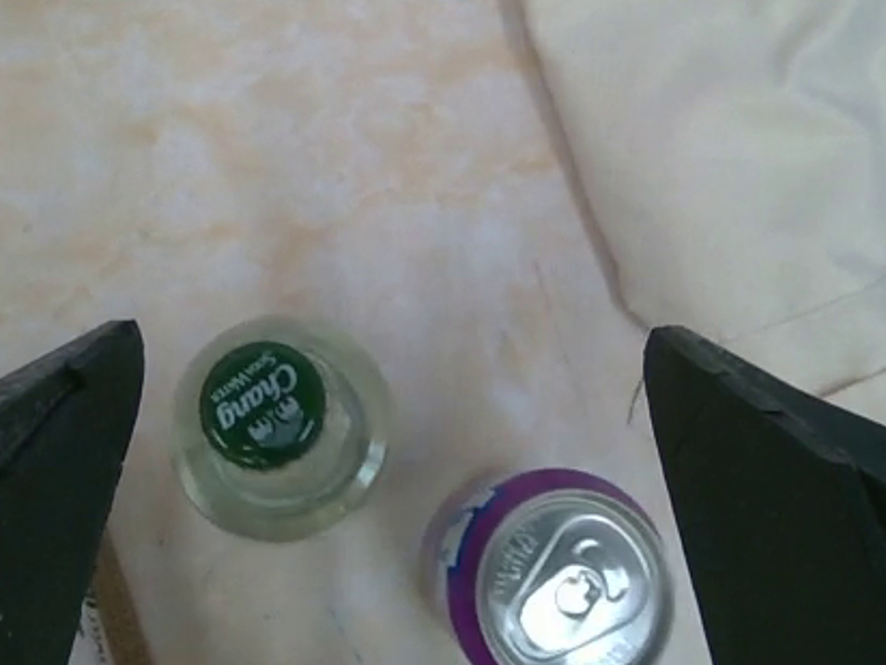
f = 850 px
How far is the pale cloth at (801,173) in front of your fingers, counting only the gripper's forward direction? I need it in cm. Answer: 16.0 cm.
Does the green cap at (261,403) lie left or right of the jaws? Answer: Left.
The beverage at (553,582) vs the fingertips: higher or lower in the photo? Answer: Lower.
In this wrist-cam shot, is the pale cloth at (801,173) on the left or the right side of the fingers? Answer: Right.
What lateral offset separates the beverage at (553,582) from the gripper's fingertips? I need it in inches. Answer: 1.6 in right.
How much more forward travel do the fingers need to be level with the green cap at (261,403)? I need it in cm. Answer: 0.8 cm.
